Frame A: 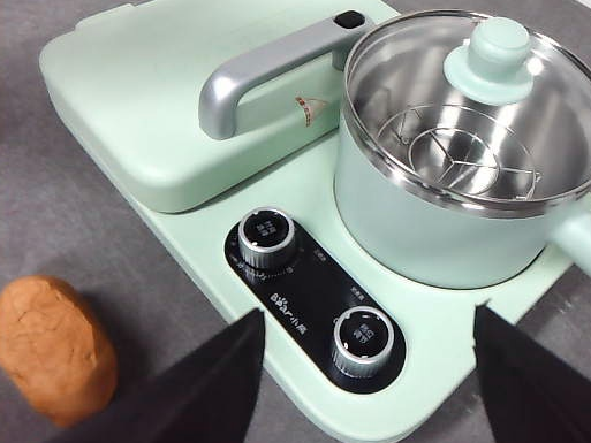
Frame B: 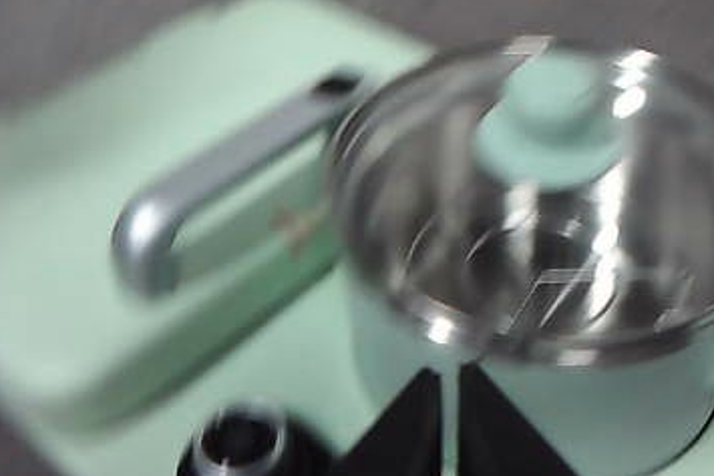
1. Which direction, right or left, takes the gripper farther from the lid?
left
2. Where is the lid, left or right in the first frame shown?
right
